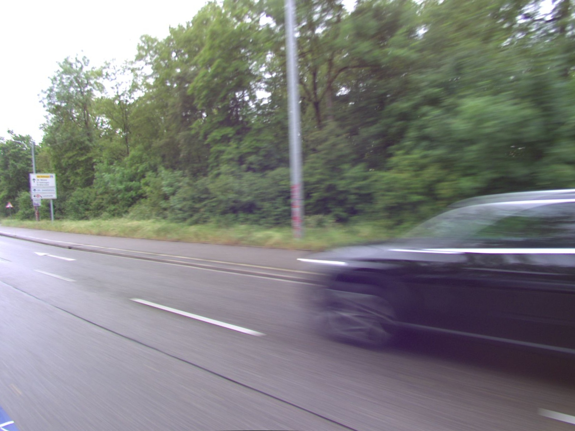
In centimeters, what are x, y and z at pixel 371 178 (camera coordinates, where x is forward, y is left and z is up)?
(1543, -350, 153)

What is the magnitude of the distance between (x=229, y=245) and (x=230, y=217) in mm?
2819

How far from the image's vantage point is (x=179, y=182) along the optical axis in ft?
70.8

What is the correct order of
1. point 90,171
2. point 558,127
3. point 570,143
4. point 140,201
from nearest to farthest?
point 570,143, point 558,127, point 140,201, point 90,171

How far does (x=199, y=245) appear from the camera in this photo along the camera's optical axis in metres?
14.0

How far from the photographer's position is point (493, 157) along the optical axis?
400 inches

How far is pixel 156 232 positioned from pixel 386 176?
1096 cm

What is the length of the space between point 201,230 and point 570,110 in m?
12.8

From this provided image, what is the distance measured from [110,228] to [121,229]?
1.86 m

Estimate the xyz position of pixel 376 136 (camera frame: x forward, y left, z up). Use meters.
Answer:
(14.66, -3.52, 3.08)

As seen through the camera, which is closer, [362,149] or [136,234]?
[362,149]

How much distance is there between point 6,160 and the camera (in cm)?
6512

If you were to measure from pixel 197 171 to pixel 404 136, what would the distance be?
52.2ft

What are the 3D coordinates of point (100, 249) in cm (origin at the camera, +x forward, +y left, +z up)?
(1452, 784, -141)

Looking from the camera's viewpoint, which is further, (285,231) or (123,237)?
(123,237)

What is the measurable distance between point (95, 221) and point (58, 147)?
61.6 feet

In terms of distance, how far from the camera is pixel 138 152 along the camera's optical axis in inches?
1095

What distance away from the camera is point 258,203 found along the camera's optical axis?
51.0 feet

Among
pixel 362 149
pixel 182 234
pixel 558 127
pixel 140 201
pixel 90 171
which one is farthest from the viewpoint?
pixel 90 171

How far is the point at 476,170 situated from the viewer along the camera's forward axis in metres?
10.6

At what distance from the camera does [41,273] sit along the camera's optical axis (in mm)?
9559

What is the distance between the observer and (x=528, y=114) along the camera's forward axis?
9.47 m

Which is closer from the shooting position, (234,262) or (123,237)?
(234,262)
